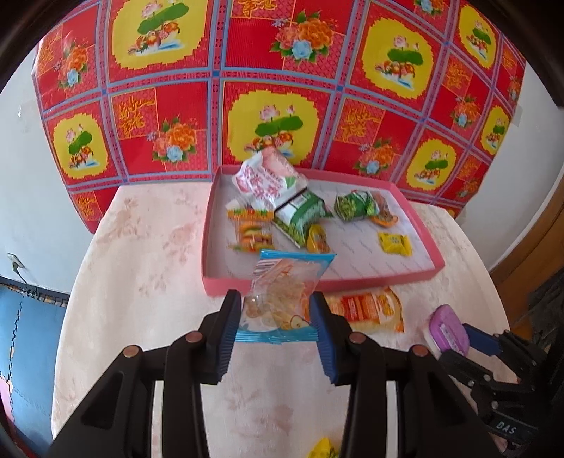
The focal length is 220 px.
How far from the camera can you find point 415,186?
1.106 feet

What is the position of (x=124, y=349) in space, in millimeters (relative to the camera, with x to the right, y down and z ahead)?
(-58, 43, 61)

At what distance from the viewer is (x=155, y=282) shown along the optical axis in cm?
18.3

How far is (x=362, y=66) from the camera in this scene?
0.597 ft

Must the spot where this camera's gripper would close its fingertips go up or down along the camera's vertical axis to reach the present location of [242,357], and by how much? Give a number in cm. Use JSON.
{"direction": "down", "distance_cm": 5.9}

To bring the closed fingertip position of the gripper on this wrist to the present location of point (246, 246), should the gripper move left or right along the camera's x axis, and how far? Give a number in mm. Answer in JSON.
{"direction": "left", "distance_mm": 25}

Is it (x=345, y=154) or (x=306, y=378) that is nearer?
(x=306, y=378)

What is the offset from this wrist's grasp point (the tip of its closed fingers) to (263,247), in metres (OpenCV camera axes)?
(-0.009, -0.027, 0.073)

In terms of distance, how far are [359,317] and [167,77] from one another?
320mm

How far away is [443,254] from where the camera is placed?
263 mm

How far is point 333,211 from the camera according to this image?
286 millimetres

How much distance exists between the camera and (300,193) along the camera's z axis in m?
0.244

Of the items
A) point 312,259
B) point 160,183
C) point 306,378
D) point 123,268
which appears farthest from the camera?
point 160,183

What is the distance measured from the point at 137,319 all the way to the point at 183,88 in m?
0.249

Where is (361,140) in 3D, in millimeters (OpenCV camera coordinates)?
(126, -143, 267)

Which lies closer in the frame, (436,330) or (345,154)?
(436,330)

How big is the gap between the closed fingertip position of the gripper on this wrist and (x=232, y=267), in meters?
0.085

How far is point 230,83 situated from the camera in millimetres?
196

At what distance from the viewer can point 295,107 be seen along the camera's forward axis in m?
0.229

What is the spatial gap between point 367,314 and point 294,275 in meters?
0.102

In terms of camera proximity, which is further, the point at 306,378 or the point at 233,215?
the point at 233,215

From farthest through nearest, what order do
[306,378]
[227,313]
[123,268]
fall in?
[123,268], [306,378], [227,313]

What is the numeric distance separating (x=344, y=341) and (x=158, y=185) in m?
0.303

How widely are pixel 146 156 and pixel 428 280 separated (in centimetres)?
41.8

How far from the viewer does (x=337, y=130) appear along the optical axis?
255 mm

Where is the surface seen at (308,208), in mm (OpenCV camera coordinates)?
(38, -34, 226)

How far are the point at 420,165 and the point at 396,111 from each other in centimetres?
12.1
